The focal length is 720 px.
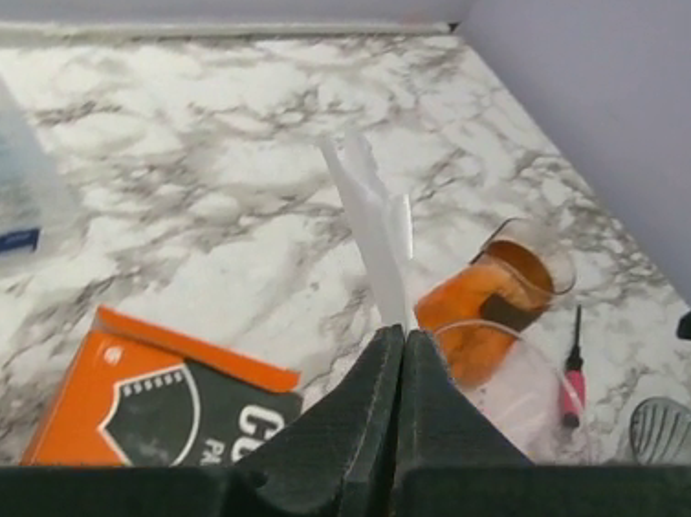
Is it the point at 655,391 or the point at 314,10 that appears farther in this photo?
the point at 314,10

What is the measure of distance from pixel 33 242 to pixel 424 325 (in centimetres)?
30.5

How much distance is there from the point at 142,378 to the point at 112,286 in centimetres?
11.6

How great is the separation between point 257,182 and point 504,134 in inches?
14.46

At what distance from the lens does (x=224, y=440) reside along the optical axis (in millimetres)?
426

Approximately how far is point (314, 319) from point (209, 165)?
0.541 ft

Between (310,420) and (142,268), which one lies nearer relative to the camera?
(310,420)

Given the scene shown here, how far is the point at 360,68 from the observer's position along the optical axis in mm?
822

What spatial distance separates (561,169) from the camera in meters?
0.885

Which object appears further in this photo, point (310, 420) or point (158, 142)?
point (158, 142)

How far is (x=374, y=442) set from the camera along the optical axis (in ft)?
0.290

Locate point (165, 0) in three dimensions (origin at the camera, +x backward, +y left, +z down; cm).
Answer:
(-71.0, 17.0, -24.6)

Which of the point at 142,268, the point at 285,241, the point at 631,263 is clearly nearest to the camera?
the point at 142,268

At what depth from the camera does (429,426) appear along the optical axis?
0.092 m

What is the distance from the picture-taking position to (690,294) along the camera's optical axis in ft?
2.805

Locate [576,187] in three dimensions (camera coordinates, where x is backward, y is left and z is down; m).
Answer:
(-0.876, -0.290, -0.089)

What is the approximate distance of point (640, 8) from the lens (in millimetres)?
821

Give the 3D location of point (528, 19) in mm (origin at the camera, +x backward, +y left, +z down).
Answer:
(-938, -246, -321)

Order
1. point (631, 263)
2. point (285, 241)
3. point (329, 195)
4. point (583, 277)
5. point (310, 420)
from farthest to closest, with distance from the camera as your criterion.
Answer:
1. point (631, 263)
2. point (583, 277)
3. point (329, 195)
4. point (285, 241)
5. point (310, 420)

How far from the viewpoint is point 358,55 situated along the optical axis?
0.837 meters

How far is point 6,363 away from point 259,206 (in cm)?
23.8

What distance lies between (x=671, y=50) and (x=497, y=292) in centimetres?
47.0

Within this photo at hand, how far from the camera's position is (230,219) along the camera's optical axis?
604mm
